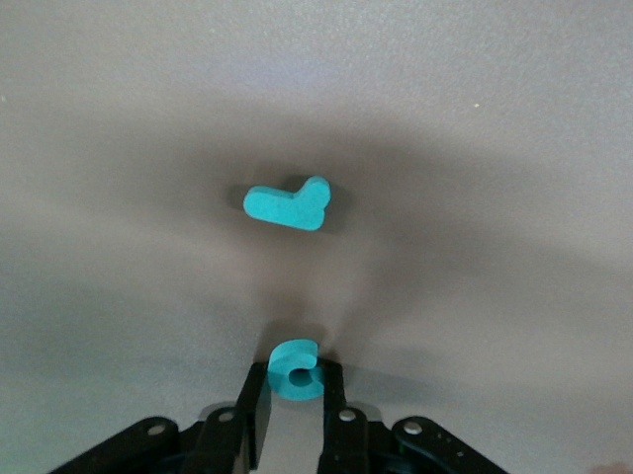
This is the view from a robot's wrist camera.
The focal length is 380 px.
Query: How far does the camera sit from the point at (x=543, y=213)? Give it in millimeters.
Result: 126 mm
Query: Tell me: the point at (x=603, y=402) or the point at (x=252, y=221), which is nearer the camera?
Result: the point at (x=252, y=221)
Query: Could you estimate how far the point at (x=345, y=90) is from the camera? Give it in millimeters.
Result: 111 mm
